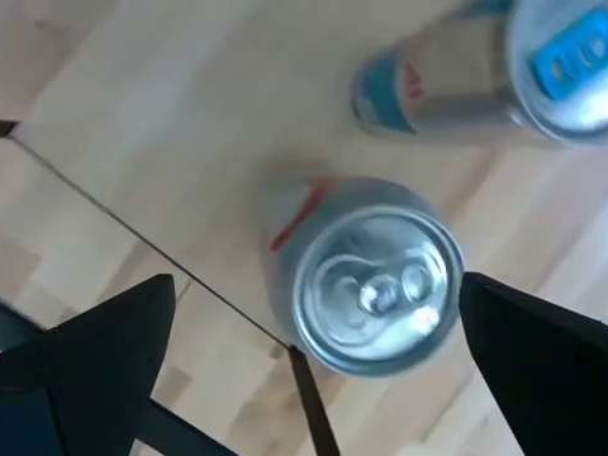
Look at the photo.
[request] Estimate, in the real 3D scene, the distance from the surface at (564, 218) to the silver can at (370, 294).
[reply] approximately 27.4 centimeters
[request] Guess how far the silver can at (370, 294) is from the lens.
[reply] approximately 12.6 centimeters
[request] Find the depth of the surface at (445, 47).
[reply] approximately 13.6 centimeters
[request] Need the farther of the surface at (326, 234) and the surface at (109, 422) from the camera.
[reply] the surface at (326, 234)
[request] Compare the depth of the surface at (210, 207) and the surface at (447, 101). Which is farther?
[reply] the surface at (210, 207)
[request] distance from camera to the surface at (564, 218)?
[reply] approximately 32.9 centimeters
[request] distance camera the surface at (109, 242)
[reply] approximately 26.9 centimeters
